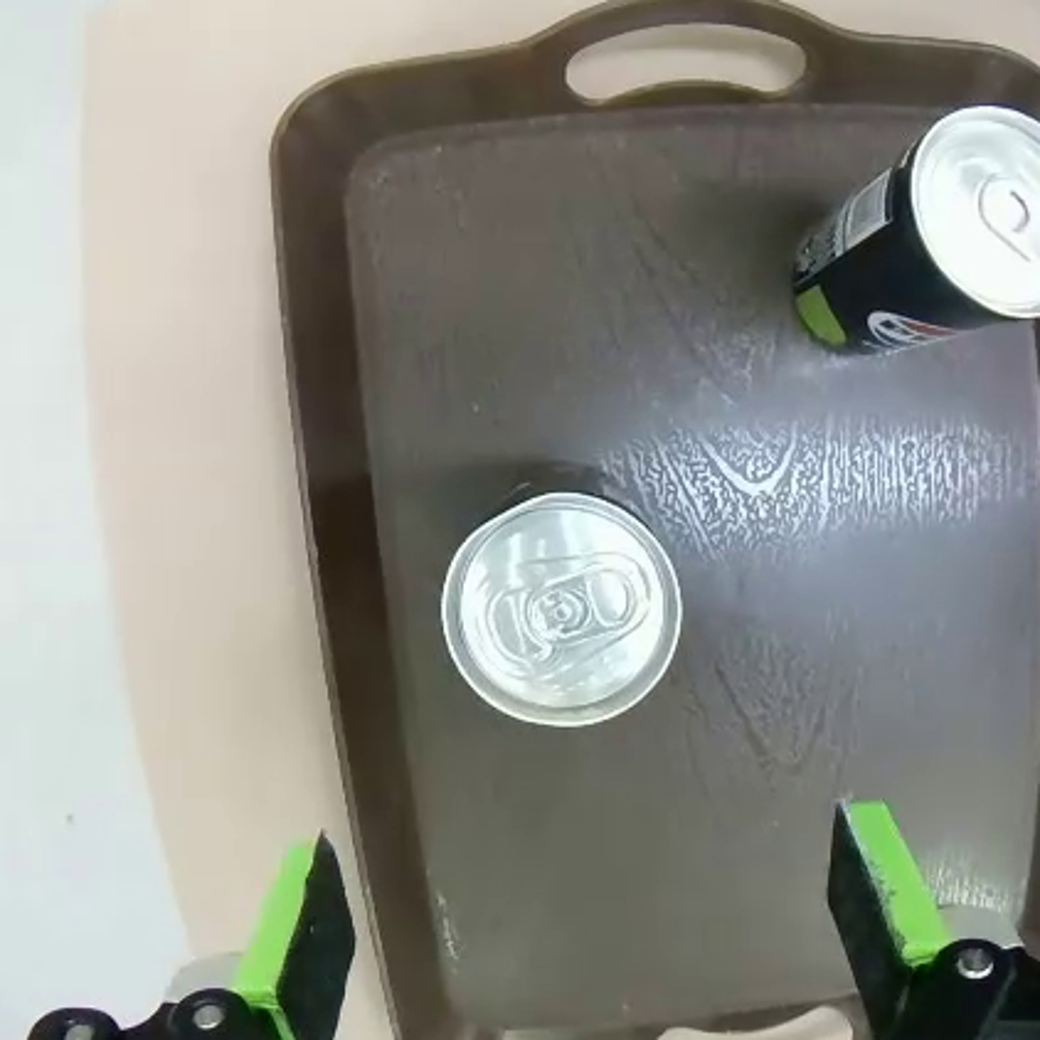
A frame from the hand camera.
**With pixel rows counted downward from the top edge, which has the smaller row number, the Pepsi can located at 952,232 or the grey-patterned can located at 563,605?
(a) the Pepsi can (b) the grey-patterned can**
(a)

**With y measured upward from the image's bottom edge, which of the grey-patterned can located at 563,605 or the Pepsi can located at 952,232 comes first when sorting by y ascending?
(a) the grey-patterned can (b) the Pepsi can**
(a)

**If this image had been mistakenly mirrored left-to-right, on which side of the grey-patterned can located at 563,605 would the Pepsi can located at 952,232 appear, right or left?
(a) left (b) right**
(a)

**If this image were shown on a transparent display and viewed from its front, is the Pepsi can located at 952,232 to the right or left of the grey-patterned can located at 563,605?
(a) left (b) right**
(b)

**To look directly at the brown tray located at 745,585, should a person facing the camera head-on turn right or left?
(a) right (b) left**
(b)

